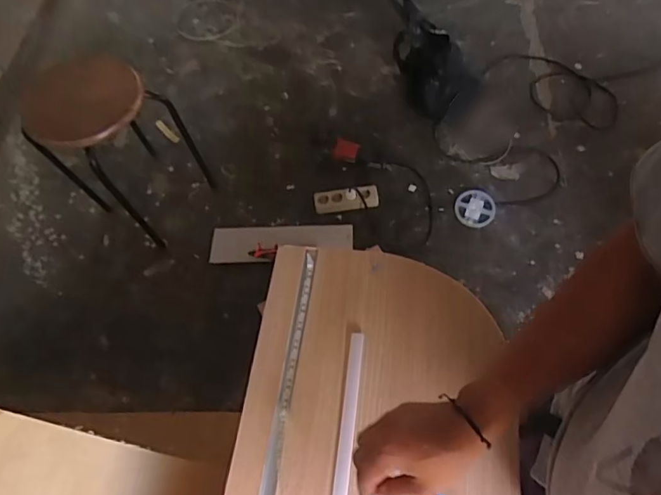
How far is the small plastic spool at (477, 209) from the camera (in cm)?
162.1
